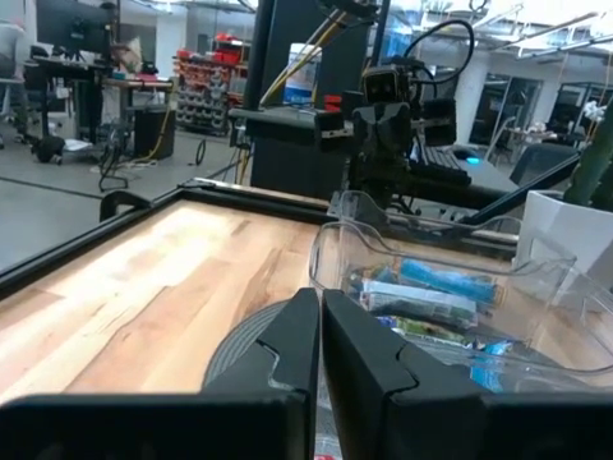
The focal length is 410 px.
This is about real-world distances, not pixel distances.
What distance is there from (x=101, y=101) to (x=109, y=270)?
3.523 metres

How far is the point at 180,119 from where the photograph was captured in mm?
3995

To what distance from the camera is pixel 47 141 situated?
297.4cm

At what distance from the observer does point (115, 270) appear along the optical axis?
0.576 m

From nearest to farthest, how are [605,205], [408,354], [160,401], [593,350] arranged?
[160,401] → [408,354] → [593,350] → [605,205]

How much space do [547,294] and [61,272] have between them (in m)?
0.615

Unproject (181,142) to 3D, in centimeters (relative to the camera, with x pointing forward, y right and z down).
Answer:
(369.5, -113.3, -79.3)

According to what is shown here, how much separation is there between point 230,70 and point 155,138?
3.170ft

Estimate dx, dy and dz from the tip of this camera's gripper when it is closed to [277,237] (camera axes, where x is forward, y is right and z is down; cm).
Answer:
(63.2, -5.6, -0.7)

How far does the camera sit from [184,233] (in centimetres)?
71.2

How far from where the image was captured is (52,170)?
268.0 cm

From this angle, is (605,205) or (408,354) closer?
(408,354)

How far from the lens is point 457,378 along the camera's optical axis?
0.062 metres

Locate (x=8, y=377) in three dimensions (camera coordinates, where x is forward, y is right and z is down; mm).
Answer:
(371, -283, 140)

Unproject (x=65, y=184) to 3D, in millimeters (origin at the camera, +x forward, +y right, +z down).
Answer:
(2531, -1531, -288)

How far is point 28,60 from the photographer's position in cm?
324.7

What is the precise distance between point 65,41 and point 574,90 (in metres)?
4.480

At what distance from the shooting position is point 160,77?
3.768 metres

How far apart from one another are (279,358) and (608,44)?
477.5cm

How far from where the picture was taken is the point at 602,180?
0.559 m

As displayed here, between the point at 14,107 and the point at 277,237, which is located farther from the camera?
the point at 14,107

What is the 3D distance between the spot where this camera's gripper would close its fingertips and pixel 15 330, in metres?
0.465

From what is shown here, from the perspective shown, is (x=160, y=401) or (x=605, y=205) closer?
(x=160, y=401)

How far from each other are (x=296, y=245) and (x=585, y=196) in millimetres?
424

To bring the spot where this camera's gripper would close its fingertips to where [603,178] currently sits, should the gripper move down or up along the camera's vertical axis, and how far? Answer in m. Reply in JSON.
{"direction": "up", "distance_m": 0.087}

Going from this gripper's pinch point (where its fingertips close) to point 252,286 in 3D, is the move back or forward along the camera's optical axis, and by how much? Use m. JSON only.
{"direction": "forward", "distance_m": 0.483}

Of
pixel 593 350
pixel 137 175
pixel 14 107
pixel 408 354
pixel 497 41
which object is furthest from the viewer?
pixel 497 41
